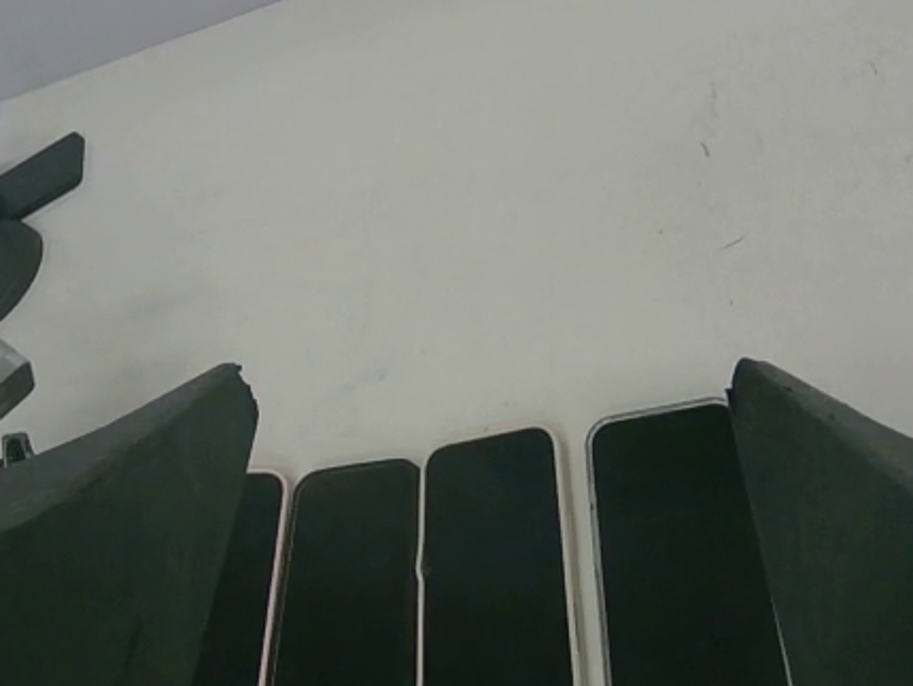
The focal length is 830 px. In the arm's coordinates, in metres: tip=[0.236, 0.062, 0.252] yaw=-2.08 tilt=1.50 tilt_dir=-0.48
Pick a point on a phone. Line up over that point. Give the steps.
Phone: at (500, 623)
Where the gripper would land: (720, 639)
Offset right in the image ≈ -0.093 m
Offset up in the image ≈ 0.015 m
Image right, in the arm's axes = (cos(yaw), sin(yaw)) = (cos(-2.08), sin(-2.08)) = (-0.487, -0.873)
Image up, in the arm's axes = (-sin(yaw), cos(yaw)) = (0.873, -0.487)
Move = offset right · image right + offset up · image up = -0.093 · (-0.487, -0.873) + 0.015 · (0.873, -0.487) = (0.058, 0.074) m
New position = tip + move = (0.236, 0.062) + (0.058, 0.074) = (0.294, 0.136) m
Length of the move = √(0.058² + 0.074²) = 0.094 m
Lined up before the move (within 0.02 m)? 0.094 ≥ 0.02, so no
